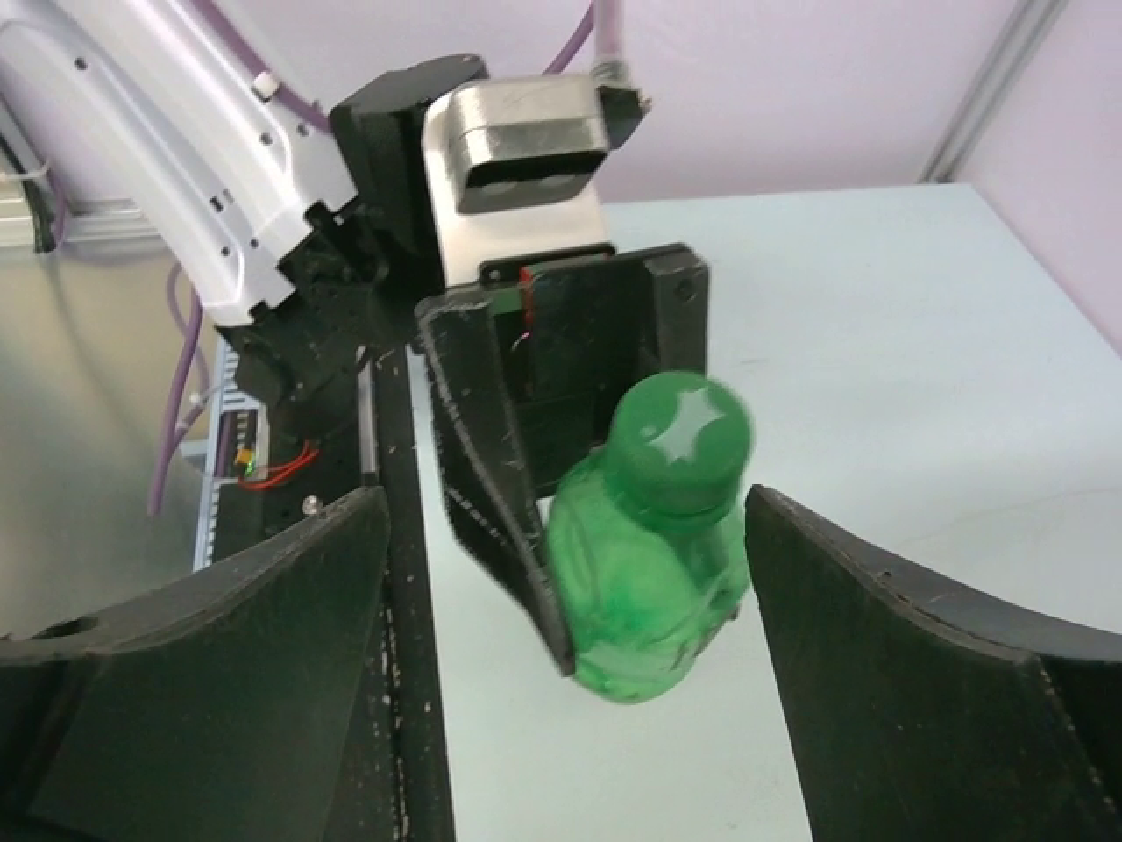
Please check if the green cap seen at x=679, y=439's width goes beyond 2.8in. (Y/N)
N
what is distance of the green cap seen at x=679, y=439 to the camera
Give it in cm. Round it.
around 14cm
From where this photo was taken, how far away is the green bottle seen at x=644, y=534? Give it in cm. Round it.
around 16cm
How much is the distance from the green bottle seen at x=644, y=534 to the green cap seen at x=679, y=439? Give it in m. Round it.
around 0.03m
